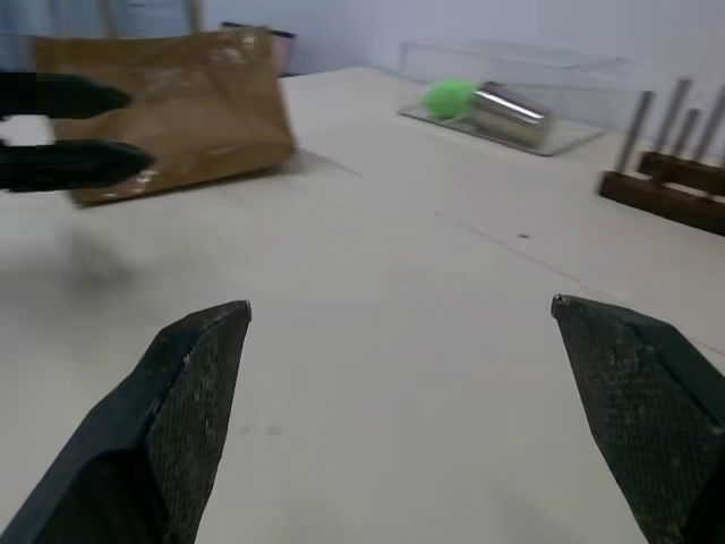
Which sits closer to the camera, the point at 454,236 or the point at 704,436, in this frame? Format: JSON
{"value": "point at 704,436"}
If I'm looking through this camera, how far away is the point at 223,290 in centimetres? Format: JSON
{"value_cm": 27.9}
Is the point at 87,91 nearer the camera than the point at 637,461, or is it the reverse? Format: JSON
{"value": "point at 637,461"}
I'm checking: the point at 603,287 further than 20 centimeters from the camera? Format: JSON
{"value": true}
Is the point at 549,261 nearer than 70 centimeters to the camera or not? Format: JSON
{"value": true}
